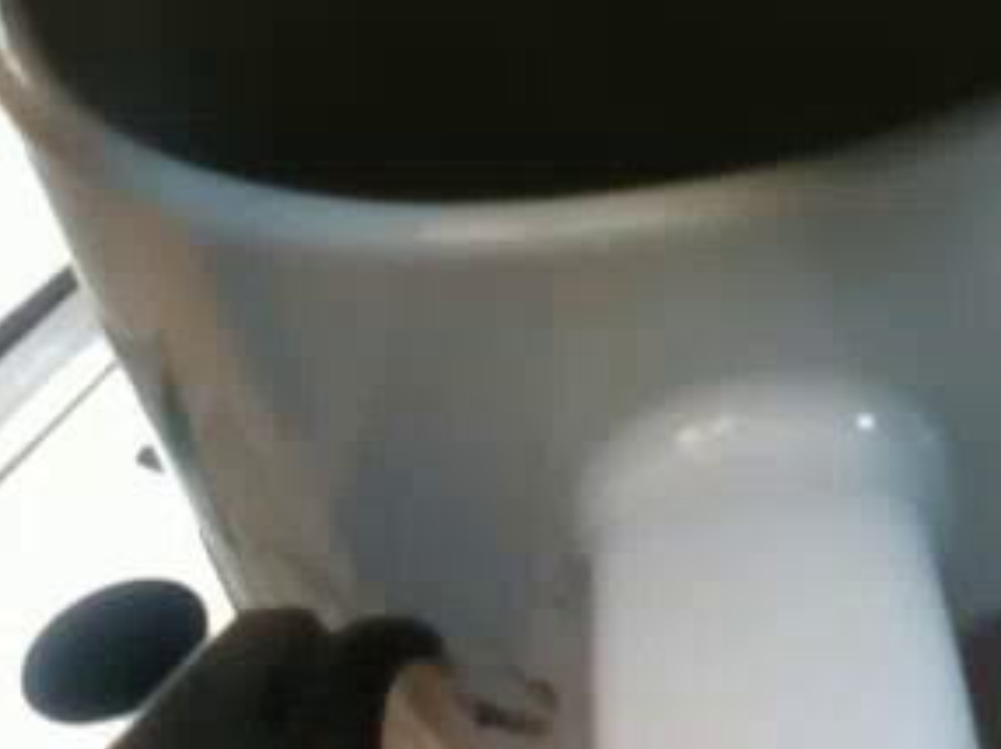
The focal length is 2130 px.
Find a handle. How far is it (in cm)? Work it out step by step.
Location: (771, 568)
Opposite edges: (598, 748), (971, 714)
Apparent size = √((971 − 598)² + (748 − 714)²) = 375 px
True size ≈ 1.5 cm
Depth = focal length × true size ÷ apparent size = 2130 × 1.5 ÷ 375 = 8.5 cm
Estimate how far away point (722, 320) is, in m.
0.090
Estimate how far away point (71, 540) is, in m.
0.234
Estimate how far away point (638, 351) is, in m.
0.091
